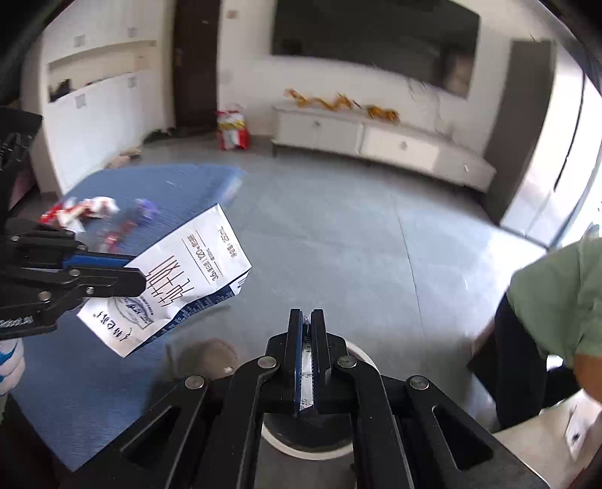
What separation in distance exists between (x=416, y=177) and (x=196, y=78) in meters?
2.58

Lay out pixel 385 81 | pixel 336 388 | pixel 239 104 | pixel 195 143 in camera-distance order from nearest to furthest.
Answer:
pixel 336 388 < pixel 385 81 < pixel 239 104 < pixel 195 143

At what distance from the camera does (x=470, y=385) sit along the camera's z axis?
57.1 cm

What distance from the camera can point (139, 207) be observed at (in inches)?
11.51

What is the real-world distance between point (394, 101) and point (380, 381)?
6.333 ft

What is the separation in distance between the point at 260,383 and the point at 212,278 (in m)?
0.09

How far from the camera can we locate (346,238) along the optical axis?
1045mm

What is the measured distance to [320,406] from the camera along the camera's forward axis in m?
0.07

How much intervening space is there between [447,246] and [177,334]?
1.30 metres

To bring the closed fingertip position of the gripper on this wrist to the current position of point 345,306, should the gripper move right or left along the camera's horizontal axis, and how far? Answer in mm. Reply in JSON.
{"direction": "right", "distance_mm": 136}

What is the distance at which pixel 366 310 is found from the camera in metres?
0.78

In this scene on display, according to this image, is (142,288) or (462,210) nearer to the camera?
(142,288)

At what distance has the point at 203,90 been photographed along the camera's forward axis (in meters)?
1.96

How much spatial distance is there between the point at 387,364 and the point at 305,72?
1870 millimetres

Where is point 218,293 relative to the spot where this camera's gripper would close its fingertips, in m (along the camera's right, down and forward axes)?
(-0.063, -0.010, 0.025)

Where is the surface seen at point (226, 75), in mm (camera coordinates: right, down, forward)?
(-655, -1497, 1403)

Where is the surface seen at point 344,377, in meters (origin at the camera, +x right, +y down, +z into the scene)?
(0.014, 0.043, 0.074)

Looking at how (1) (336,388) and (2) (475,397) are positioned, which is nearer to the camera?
(1) (336,388)

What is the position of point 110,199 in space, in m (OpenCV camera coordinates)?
(-0.373, -0.109, 0.314)

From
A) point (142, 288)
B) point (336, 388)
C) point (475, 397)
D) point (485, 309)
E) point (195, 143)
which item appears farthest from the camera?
point (195, 143)

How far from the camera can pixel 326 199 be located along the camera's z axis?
126.1 centimetres

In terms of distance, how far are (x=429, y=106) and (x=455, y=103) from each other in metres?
0.24

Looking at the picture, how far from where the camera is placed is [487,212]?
1.45m

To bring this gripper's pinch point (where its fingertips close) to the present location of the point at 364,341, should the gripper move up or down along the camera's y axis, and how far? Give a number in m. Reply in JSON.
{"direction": "down", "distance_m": 0.236}

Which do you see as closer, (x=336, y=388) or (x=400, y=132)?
(x=336, y=388)

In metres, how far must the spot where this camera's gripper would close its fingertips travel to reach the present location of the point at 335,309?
0.67

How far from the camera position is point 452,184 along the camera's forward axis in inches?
65.16
